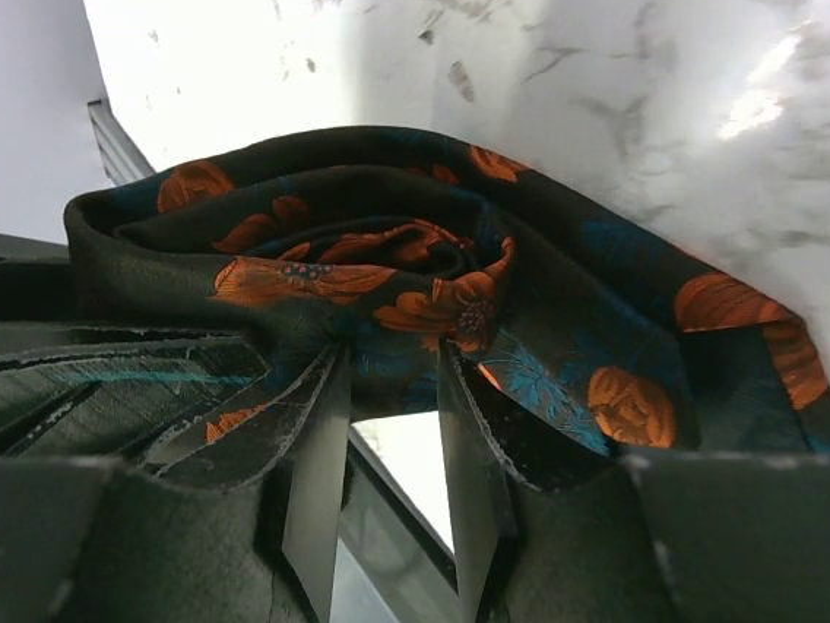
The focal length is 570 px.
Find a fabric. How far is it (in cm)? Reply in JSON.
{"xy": [385, 242], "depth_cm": 14.2}
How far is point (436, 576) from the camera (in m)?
0.302
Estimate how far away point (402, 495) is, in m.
0.300
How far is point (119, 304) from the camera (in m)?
0.128
